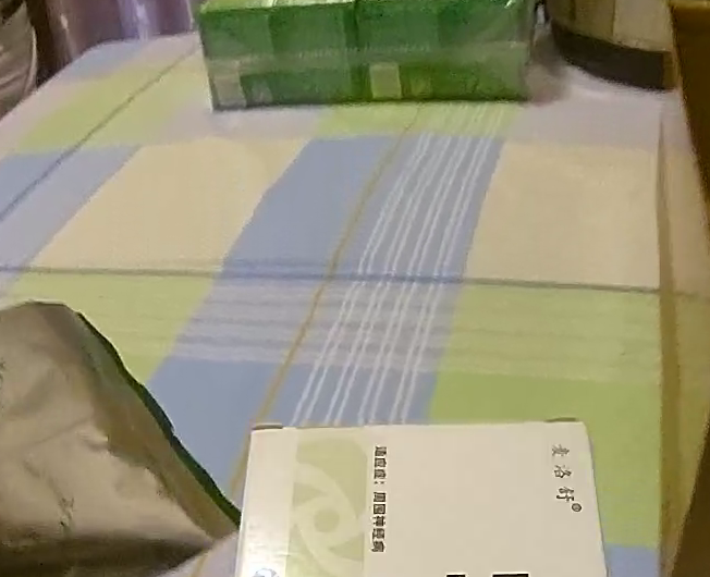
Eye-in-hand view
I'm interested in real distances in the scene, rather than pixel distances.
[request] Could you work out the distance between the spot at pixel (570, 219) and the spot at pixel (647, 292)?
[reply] roughly 8.3 centimetres
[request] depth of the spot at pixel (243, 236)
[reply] Approximately 50.9 centimetres.
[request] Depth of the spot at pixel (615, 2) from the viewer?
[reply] Roughly 62.8 centimetres.
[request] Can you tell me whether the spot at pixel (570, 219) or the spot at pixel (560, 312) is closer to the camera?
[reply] The spot at pixel (560, 312), I think.
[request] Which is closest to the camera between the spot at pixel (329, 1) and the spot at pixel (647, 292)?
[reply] The spot at pixel (647, 292) is nearer.
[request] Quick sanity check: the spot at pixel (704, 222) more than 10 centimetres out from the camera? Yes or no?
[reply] Yes
